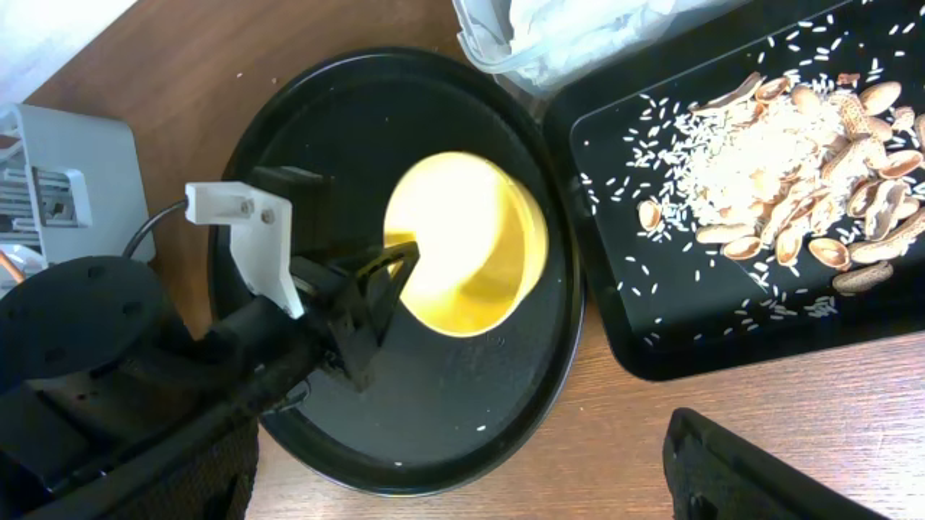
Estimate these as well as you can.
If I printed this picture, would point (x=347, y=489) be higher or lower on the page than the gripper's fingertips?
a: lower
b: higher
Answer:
a
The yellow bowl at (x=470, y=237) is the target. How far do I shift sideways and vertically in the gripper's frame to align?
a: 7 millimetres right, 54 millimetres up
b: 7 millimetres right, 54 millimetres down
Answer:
b
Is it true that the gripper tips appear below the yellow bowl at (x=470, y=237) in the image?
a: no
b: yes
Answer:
b
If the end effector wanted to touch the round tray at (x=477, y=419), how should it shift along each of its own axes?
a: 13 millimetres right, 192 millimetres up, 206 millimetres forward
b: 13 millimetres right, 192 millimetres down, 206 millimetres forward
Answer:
b
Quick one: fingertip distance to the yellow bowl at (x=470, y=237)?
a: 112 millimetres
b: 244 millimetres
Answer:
b
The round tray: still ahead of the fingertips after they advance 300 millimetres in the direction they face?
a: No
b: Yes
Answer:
a
